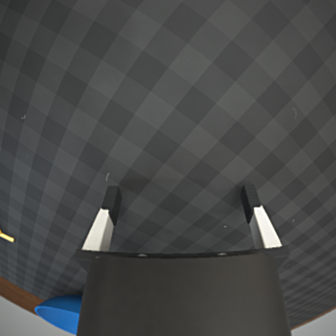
**Work out how far the spot at (131, 74) is from the camera's viewpoint.**
about 0.103 metres

**So how far is the spot at (273, 100) from the spot at (323, 144)?**
about 0.050 metres

**Can you estimate how far the spot at (131, 74) is from the spot at (234, 26)?**
about 0.058 metres

**Where along the depth axis is the spot at (323, 144), counting from the camera?**
about 0.115 metres

